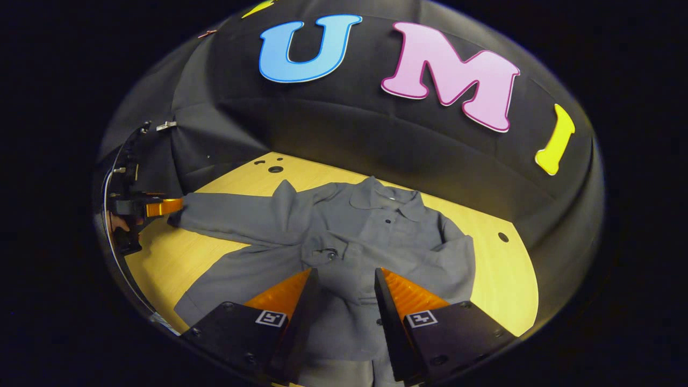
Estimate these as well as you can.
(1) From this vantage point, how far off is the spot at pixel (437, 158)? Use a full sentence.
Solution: In camera coordinates, the spot at pixel (437, 158) has a depth of 0.443 meters.
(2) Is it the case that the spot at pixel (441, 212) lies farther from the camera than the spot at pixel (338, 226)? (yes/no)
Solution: yes
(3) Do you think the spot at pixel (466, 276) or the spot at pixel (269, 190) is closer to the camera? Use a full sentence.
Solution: Between the spot at pixel (466, 276) and the spot at pixel (269, 190), the one closer to the camera is the spot at pixel (466, 276).
